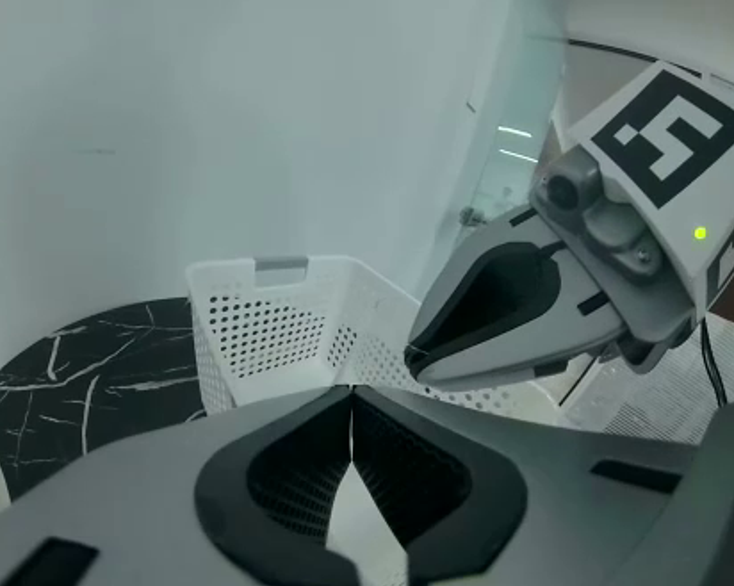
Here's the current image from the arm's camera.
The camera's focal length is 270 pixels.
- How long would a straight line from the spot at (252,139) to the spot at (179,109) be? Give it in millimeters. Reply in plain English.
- Measured point to point, the spot at (252,139) and the spot at (179,109) are 148 mm apart.
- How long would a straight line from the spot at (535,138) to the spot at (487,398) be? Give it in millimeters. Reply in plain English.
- Measured point to point, the spot at (535,138) and the spot at (487,398) are 1607 mm apart.
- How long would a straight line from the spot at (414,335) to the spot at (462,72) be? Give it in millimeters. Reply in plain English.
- Measured point to point, the spot at (414,335) and the spot at (462,72) are 993 mm apart.
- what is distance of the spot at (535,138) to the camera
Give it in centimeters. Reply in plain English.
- In camera coordinates, the spot at (535,138) has a depth of 125.3 cm.
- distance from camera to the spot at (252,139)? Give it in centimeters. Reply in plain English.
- The distance from the camera to the spot at (252,139) is 43.8 cm.
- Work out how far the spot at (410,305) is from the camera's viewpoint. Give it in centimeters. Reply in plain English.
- The spot at (410,305) sits 37.2 cm from the camera.
